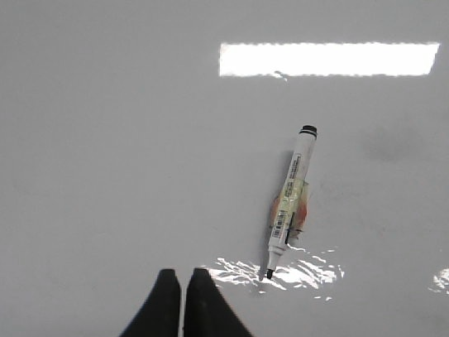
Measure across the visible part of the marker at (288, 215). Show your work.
Physical size: about 12.3 cm
Edge pixels: (276, 265), (310, 126)
Apparent size = sqrt((310 - 276)^2 + (265 - 126)^2) = 143 px
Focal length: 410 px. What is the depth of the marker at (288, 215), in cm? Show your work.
Depth = focal length * physical size / apparent size = 410 * 12.3 / 143 = 35.3 cm
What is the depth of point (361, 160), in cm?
38.4
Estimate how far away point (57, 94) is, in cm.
39.6
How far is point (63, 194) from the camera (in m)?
0.37
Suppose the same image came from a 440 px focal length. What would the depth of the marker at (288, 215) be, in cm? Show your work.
Depth = focal length * physical size / apparent size = 440 * 12.3 / 143 = 37.8 cm
